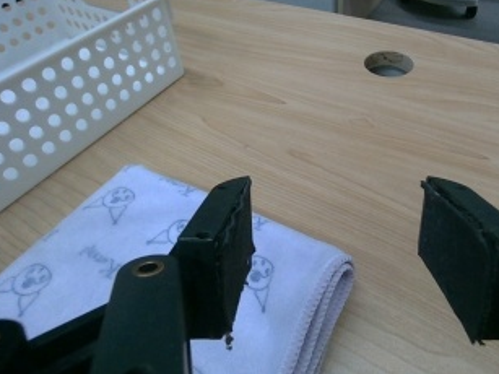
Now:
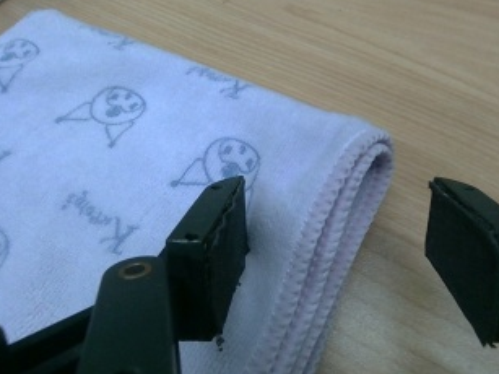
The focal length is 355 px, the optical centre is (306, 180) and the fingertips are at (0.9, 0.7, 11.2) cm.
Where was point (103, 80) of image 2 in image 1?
[175, 215]
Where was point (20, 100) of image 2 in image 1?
[124, 229]
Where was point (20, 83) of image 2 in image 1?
[124, 218]
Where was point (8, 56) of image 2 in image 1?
[116, 199]
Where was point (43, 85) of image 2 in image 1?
[138, 219]
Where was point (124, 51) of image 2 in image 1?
[188, 197]
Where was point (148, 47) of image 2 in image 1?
[202, 193]
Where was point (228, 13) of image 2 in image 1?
[248, 155]
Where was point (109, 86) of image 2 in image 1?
[179, 220]
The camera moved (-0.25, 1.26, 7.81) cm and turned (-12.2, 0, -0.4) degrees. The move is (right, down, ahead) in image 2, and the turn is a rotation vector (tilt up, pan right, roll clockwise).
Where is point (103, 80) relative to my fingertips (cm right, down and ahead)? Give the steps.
Same point in image 1: (175, 215)
Lens distortion: small
With the camera's turn undone = (175, 215) rotated by (12.2, 0, 0.4) degrees = (175, 138)
Parallax in x = 175 − 103 = 72 px
Pixels from centre = 175 − 306 = -131 px
Depth = (focal length × move right − pixels from centre × move ahead) / parallax = (355 × (-0.25) − (-131) × 7.81) / 72 = (-88.75 − (-1023.11)) / 72 = 934.36 / 72 = 13.0 cm
Right of the camera = (x − centre x) × depth / focal length = (103 − 306) × 13.0 / 355 = -7.4 cm
Down from the camera = (y − centre y) × depth / focal length = (80 − 180) × 13.0 / 355 = -3.7 cm
From the fingertips = (right, down, depth) − fingertips = (-7.4, -3.7, 13.0) − (0.9, 0.7, 11.2) = (-8.3, -4.4, 1.8) cm
Would the fingertips close on that exact spot? no
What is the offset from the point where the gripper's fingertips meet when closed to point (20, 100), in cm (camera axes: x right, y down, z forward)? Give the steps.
Same point in image 1: (124, 229)
Lens distortion: small
With the camera's turn undone = (124, 229) rotated by (12.2, 0, 0.4) degrees = (125, 152)
Parallax in x = 125 − 20 = 105 px
Pixels from centre = 125 − 306 = -181 px
Depth = (focal length × move right − pixels from centre × move ahead) / parallax = (355 × (-0.25) − (-181) × 7.81) / 105 = (-88.75 − (-1413.61)) / 105 = 1324.86 / 105 = 12.6 cm
Right of the camera ≈ -10.3 cm
Down from the camera ≈ -2.9 cm
From the fingertips = (right, down, depth) − fingertips = (-10.3, -2.9, 12.6) − (0.9, 0.7, 11.2) = (-11.2, -3.6, 1.4) cm
Would the fingertips close on that exact spot? no
